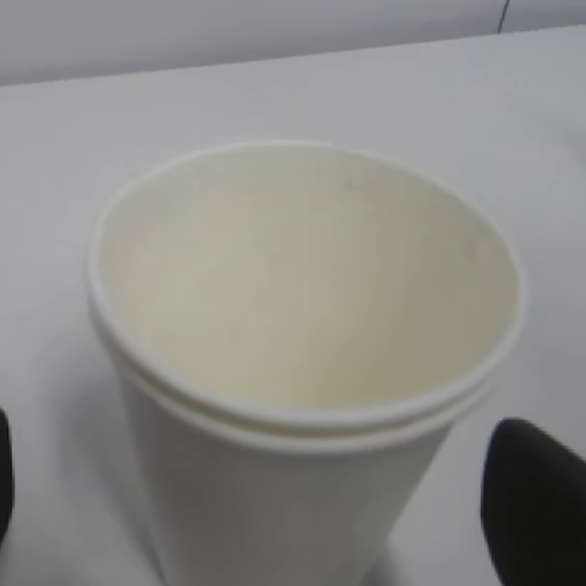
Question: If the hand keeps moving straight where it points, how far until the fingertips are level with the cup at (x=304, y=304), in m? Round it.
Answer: 0.04 m along the approach axis.

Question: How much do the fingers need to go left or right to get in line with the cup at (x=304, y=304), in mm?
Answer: That's 12 mm right.

